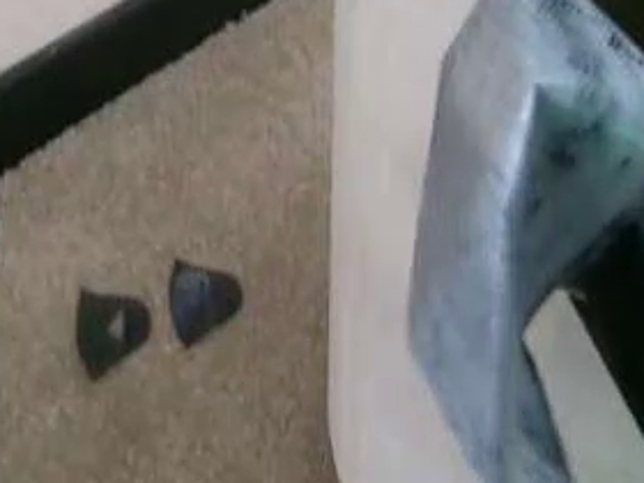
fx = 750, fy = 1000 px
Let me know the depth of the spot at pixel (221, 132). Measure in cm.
51.3 centimetres

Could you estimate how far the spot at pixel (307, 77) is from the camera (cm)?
55.4 centimetres

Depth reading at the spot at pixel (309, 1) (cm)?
61.1 centimetres

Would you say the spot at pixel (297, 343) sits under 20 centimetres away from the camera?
nope

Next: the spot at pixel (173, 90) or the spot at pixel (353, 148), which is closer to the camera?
the spot at pixel (353, 148)

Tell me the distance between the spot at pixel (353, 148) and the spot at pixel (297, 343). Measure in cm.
19.3 centimetres

